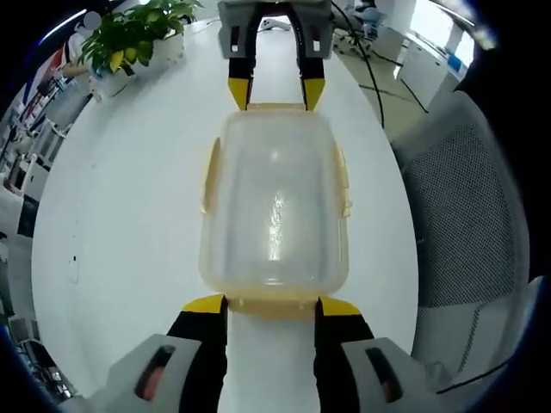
The range from the camera to the white table at pixel 120,241 is 20 centimetres.
The point at 382,299 has a depth from the camera of 17 centimetres.
The depth offset of the point at 168,90 relative to the point at 409,188 is 10 centimetres.
